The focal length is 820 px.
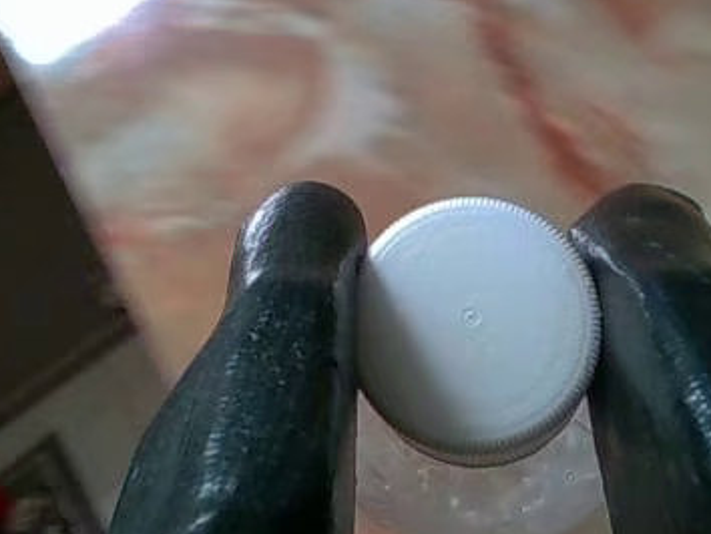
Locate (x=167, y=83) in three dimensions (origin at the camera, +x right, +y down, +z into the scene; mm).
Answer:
(-65, -64, 286)

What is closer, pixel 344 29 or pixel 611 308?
pixel 611 308

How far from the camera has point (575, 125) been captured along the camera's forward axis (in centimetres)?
24.1

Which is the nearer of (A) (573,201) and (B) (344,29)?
(A) (573,201)

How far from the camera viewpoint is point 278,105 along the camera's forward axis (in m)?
0.271

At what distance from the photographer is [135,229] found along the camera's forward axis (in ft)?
0.885

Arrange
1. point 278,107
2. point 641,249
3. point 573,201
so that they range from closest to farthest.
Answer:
point 641,249 → point 573,201 → point 278,107

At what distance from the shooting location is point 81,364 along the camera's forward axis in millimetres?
1079

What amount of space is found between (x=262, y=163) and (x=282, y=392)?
0.677ft

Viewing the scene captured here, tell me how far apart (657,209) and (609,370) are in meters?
0.022

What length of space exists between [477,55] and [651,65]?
54 mm

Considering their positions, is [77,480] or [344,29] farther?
[77,480]

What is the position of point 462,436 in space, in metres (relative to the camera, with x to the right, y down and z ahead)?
(0.011, 0.017, 0.085)

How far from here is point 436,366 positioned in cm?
8.8

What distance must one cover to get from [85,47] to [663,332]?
0.276m

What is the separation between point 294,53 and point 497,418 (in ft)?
0.702

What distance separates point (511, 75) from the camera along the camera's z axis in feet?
0.827

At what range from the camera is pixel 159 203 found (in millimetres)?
270

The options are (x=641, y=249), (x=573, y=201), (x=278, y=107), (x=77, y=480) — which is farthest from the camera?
(x=77, y=480)

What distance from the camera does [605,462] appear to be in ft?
0.286

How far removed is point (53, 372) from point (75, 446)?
103 millimetres

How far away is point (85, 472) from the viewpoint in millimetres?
1035

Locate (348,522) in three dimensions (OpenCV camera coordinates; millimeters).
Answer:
(0, 22, 75)
